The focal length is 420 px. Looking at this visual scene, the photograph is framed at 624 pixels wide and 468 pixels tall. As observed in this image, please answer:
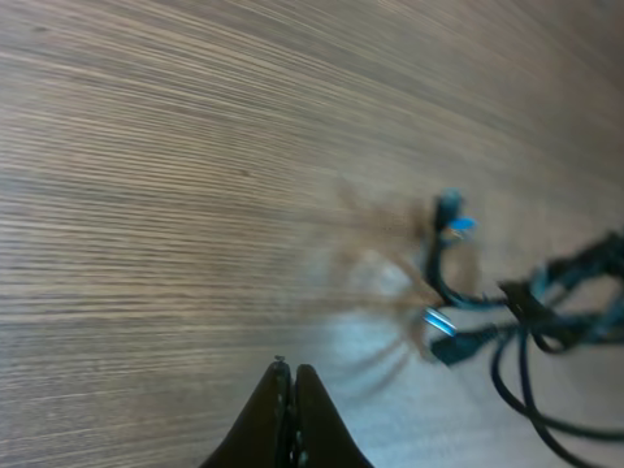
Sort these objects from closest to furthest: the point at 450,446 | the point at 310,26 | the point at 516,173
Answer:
the point at 310,26, the point at 450,446, the point at 516,173

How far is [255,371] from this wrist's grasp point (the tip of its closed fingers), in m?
0.130

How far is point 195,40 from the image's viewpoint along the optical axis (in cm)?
21.1

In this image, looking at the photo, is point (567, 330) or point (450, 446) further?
point (450, 446)

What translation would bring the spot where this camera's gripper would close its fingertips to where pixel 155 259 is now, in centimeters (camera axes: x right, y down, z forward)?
(-6.8, -2.2, 9.8)

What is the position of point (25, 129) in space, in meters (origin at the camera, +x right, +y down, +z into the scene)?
(-0.118, -0.043, 0.168)

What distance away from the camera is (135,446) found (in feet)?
0.599

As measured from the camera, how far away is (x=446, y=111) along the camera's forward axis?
1.045 feet

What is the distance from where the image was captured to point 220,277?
21.0cm

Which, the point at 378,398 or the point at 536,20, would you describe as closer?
the point at 378,398

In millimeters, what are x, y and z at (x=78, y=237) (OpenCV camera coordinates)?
(-100, 1, 176)

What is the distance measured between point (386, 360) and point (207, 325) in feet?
0.402

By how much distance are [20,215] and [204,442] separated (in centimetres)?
13.2

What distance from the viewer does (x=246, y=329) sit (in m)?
0.216

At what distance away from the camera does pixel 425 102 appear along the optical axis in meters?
0.306

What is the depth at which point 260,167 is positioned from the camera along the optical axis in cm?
22.8

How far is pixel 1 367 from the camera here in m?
0.158

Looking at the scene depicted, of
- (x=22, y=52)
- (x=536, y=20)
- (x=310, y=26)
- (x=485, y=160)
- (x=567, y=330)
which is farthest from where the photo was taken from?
(x=536, y=20)

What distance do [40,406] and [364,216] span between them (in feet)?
0.632

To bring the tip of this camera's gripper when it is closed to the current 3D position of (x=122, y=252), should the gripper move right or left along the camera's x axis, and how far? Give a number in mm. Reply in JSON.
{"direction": "left", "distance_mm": 80}

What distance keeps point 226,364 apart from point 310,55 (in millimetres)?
182

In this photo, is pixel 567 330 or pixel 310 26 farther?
pixel 310 26

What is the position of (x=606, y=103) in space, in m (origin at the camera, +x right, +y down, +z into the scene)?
(0.323, -0.144, 0.471)

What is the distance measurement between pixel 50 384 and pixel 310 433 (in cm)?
15.2

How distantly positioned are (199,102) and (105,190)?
6.5 centimetres

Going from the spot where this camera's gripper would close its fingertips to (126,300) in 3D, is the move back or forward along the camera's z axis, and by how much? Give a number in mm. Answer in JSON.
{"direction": "forward", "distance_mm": 90}

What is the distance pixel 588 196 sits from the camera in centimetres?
43.4
